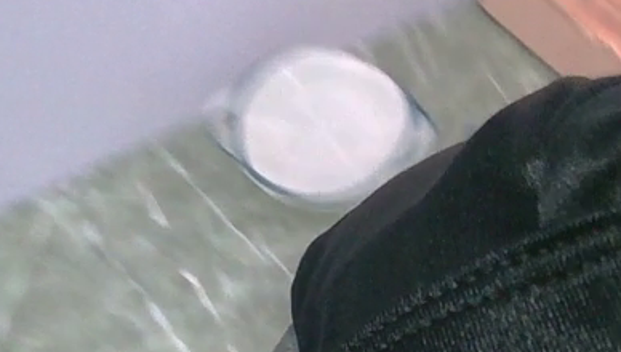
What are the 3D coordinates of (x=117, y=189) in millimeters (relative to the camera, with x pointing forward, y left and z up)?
(674, 180, -15)

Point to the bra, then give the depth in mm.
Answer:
[560, 232], 73 mm

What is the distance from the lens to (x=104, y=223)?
2.135 ft

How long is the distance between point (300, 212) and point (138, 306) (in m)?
0.163

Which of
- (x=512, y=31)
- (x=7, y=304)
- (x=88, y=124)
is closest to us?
(x=7, y=304)

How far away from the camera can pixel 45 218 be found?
2.170 ft

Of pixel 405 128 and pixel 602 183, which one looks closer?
pixel 602 183

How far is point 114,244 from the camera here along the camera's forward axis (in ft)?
2.087

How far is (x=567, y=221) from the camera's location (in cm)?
7.4

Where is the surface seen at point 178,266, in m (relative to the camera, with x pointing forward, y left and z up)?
(0.614, 0.114, -0.080)

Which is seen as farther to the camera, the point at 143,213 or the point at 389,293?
the point at 143,213

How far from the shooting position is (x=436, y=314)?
7.6 cm

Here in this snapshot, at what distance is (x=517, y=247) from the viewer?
0.247 feet

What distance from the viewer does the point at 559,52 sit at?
0.668m

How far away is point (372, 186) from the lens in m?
0.611

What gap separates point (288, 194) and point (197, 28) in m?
0.178

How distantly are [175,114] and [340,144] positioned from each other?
17.8 cm

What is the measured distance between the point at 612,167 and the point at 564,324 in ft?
0.067
